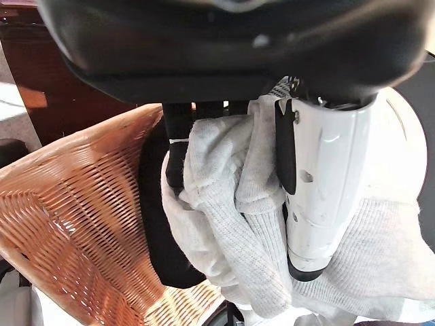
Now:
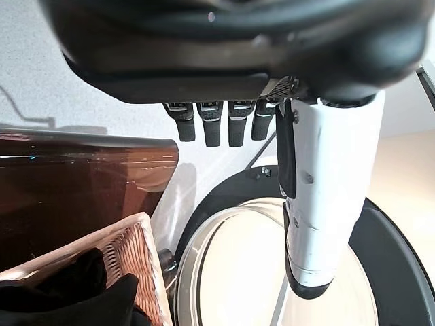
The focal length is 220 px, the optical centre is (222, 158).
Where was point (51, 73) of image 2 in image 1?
out of view
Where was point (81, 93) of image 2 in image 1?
out of view
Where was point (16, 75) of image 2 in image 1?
out of view
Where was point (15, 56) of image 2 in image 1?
out of view
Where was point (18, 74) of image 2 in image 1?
out of view
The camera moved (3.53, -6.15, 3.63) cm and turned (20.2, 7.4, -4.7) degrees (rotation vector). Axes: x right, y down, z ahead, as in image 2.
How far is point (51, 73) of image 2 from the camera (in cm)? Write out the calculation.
In image 1: out of view, so can't triangulate
Depth ~ 51.9 cm
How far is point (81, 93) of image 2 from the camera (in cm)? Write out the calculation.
In image 1: out of view, so can't triangulate
Depth ~ 56.1 cm
